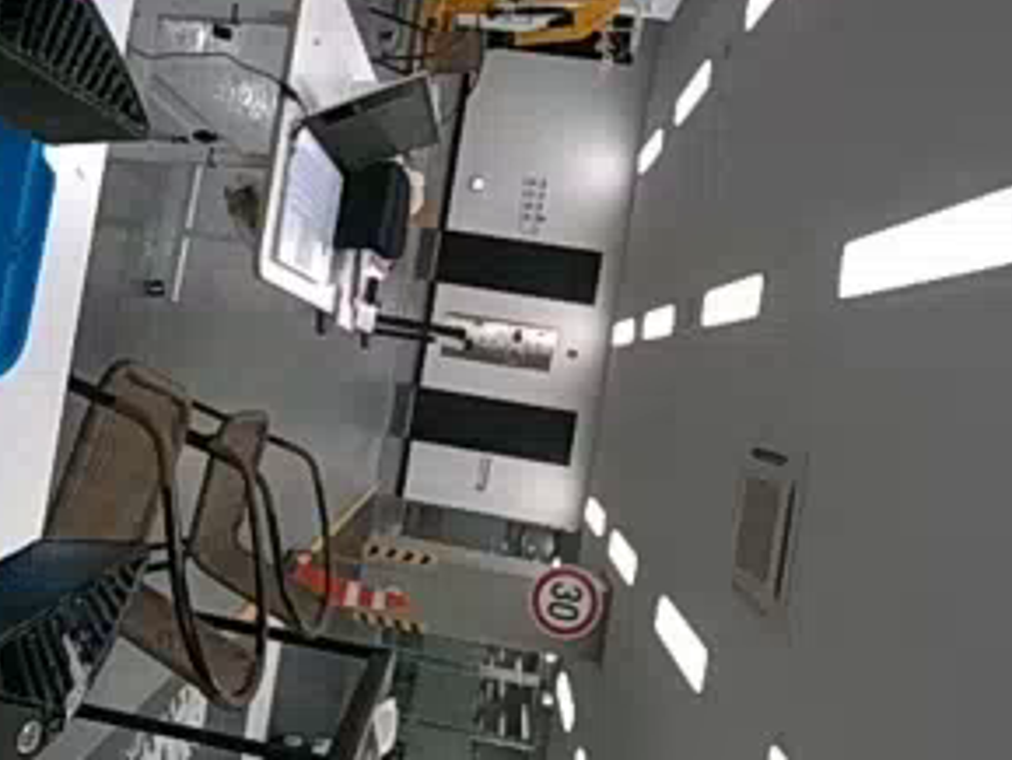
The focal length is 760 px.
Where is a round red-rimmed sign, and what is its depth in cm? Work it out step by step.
Position in the image: (565, 604)
Endpoints: (530, 604), (600, 604)
Size in the image = 600 - 530 = 70 px
Actual size ≈ 44.4 cm
Depth = focal length * actual size / size in the image = 760 * 44.4 / 70 = 482.1 cm
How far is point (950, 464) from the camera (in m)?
2.69
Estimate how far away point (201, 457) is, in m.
2.97
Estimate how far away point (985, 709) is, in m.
2.34
